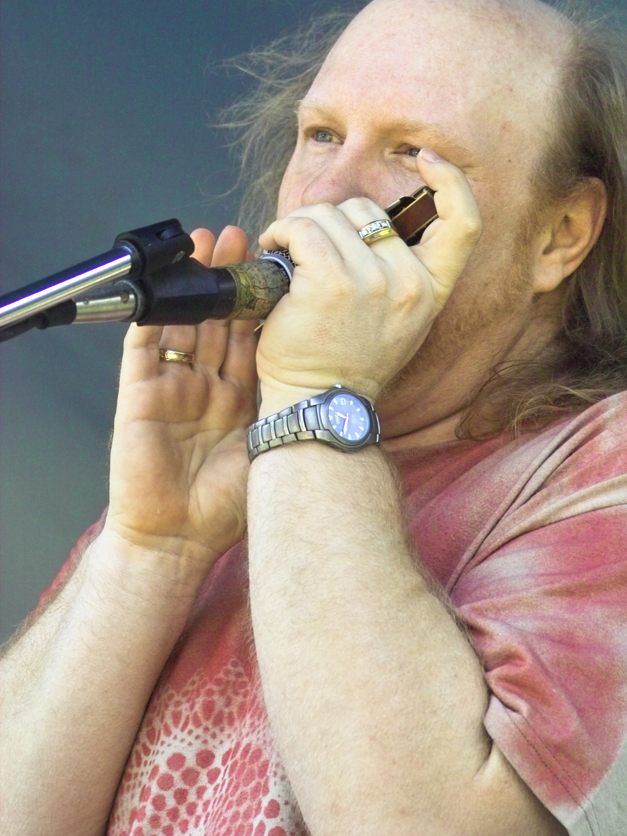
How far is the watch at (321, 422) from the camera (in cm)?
348.0
